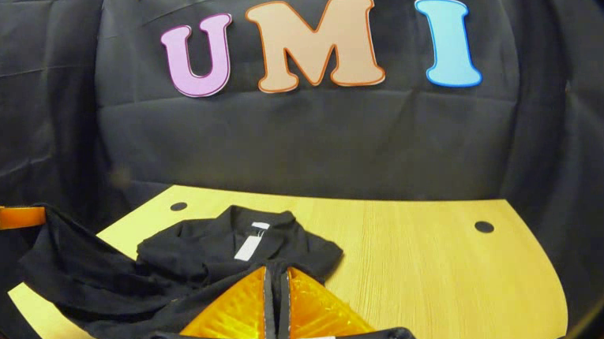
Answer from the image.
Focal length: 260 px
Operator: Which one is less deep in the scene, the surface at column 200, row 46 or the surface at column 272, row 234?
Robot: The surface at column 272, row 234.
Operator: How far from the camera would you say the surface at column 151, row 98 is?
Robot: 818 mm.
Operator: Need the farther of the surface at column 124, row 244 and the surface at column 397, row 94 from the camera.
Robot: The surface at column 397, row 94.
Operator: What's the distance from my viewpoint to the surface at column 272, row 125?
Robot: 768 mm.
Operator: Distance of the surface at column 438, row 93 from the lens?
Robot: 614 mm.
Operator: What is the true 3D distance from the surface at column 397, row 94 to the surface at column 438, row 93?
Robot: 120 mm.
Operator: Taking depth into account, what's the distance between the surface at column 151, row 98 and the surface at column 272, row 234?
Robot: 728 mm.
